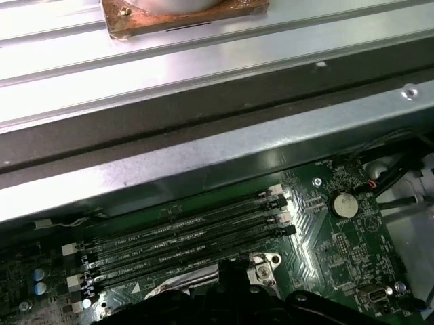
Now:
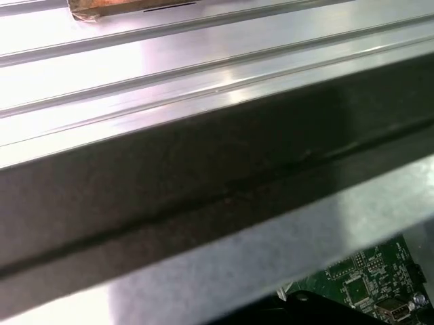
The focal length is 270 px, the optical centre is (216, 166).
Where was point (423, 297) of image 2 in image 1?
[404, 286]
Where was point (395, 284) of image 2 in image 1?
[377, 272]
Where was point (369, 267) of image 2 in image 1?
[353, 255]
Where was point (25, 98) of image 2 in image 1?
[70, 101]
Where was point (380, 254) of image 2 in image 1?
[364, 244]
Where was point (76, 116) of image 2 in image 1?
hidden
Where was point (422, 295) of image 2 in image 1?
[403, 284]
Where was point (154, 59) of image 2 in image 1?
[173, 70]
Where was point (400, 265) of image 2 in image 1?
[383, 256]
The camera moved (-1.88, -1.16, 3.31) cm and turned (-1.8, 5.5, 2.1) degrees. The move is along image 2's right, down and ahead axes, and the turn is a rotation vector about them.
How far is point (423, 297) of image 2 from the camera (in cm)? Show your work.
Match in image 1: (404, 286)
Lens distortion: small
Without the rotation = (404, 286) rotated by (1.8, -5.5, -2.1) degrees = (370, 263)
Parallax in x = 370 - 423 = -53 px
Pixels from centre = 370 - 216 = 154 px
Depth = (focal length × move right - pixels from centre × move ahead) / parallax = (270 × (-1.88) - 154 × 3.31) / (-53) = (-507.6 - 509.74) / (-53) = -1017.34 / (-53) = 19.2 cm
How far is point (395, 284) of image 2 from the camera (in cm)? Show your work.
Match in image 1: (377, 272)
Lens distortion: small
Without the rotation = (377, 272) rotated by (1.8, -5.5, -2.1) degrees = (345, 252)
Parallax in x = 345 - 395 = -50 px
Pixels from centre = 345 - 216 = 129 px
Depth = (focal length × move right - pixels from centre × move ahead) / parallax = (270 × (-1.88) - 129 × 3.31) / (-50) = (-507.6 - 426.99) / (-50) = -934.59 / (-50) = 18.7 cm
